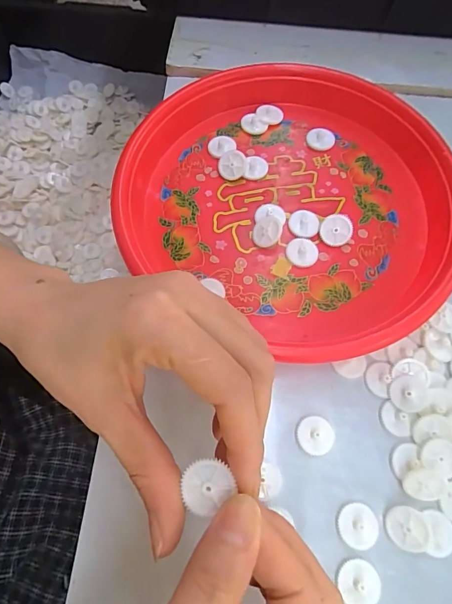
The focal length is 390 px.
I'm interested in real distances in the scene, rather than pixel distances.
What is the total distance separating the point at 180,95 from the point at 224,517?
0.285 metres

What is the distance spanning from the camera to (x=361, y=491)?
8.90 inches

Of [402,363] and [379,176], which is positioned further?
[379,176]

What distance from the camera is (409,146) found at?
29.3 cm

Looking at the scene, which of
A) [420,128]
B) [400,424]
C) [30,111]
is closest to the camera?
[400,424]

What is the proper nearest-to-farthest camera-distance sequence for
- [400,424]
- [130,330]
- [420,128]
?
1. [130,330]
2. [400,424]
3. [420,128]

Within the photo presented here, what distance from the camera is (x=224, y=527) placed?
141 mm

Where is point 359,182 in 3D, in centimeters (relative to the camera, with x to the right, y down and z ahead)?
(10.2, -9.2, 29.7)

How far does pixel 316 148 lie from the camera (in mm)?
306

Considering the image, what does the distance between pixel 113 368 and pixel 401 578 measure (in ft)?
0.621

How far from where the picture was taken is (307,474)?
0.747ft

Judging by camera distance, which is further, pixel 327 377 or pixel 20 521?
pixel 20 521

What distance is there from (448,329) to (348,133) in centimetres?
16.8

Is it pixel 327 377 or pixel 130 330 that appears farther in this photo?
pixel 327 377

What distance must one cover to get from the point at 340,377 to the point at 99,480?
6.06 inches

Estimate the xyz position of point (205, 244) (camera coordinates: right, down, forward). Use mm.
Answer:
(-15, -41, 274)

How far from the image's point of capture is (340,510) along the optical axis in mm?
219

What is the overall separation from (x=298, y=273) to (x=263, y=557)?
0.555ft

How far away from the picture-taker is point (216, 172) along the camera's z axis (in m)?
0.297

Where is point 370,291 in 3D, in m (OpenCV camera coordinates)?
(0.097, -0.008, 0.262)

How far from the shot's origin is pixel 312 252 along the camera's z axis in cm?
26.9

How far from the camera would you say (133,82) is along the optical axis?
1.947 ft

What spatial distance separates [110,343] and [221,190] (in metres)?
0.179
